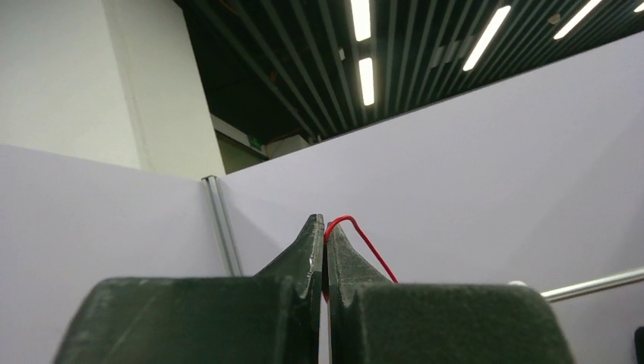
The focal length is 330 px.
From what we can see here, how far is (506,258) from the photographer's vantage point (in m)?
0.69

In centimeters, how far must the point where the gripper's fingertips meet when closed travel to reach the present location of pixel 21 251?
41.3

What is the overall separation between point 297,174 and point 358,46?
2250 millimetres

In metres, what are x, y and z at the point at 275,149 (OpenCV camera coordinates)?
(-0.661, -0.448, 4.131)

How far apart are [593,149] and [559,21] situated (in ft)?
11.51

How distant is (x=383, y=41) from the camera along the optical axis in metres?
2.79

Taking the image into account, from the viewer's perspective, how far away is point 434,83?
3828 millimetres

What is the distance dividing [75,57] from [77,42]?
5.0cm

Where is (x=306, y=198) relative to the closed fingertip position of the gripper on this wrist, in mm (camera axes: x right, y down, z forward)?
(-50, 12, 625)

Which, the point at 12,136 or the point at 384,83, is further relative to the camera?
the point at 384,83

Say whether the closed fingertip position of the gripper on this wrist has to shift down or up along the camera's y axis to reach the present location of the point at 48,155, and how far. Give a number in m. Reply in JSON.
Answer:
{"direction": "up", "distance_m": 0.059}

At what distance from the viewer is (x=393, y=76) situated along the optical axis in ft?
11.24

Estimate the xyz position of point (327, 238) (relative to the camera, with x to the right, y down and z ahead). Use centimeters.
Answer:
(0.0, 1.9, 11.9)

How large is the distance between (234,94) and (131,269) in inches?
103.92

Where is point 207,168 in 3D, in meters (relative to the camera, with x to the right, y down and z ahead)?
(-0.497, -0.069, 1.355)

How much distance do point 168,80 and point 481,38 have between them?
2994mm

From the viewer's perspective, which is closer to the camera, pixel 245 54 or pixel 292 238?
pixel 292 238

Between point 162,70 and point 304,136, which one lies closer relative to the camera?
point 162,70

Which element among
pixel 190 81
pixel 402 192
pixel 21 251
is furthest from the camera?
pixel 190 81

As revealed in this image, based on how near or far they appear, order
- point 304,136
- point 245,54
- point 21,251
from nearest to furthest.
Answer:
point 21,251, point 245,54, point 304,136

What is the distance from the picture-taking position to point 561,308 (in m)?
0.67

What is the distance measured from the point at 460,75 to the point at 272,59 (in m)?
2.40

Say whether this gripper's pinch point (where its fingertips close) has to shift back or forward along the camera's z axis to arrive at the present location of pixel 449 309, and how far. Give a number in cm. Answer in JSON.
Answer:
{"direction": "back", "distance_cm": 11.6}

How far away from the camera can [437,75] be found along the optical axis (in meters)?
3.63

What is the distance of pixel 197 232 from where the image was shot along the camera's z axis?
698 millimetres

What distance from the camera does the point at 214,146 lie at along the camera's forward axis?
1482mm

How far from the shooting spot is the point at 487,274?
27.49 inches
